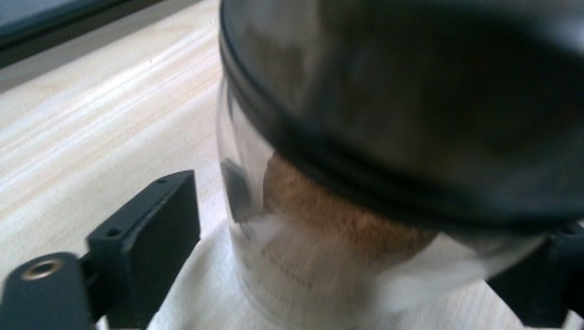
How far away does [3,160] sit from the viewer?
99 mm

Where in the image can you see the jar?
(331, 227)

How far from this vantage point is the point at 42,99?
11.6 cm

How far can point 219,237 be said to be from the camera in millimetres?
77

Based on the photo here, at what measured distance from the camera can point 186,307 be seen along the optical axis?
0.074 meters

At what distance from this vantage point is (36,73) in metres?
0.125

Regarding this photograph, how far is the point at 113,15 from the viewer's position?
0.153 meters
